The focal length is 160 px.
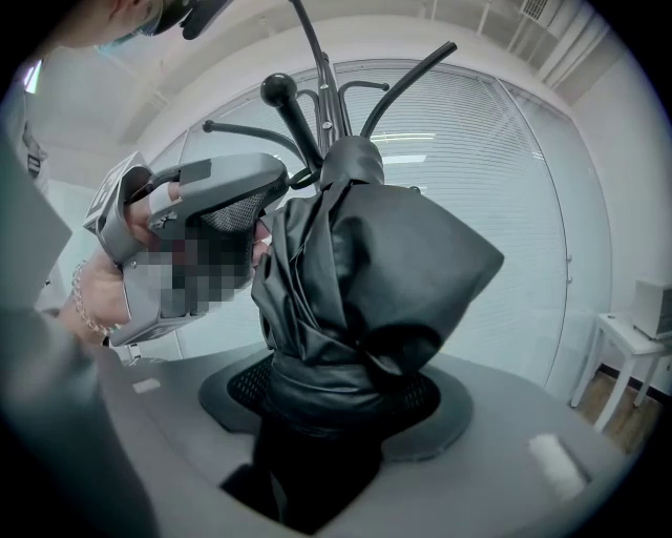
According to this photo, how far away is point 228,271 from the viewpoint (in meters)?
0.122

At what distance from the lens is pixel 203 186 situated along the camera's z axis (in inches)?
3.14

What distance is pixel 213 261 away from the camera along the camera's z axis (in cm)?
10.9

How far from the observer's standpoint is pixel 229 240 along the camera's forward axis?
0.120 meters

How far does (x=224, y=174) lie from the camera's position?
86 mm

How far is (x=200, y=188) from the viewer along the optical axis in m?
0.079

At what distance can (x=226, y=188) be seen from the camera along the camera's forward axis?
0.091 meters

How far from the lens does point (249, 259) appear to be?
0.136 meters

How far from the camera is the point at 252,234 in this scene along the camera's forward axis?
13.3 cm
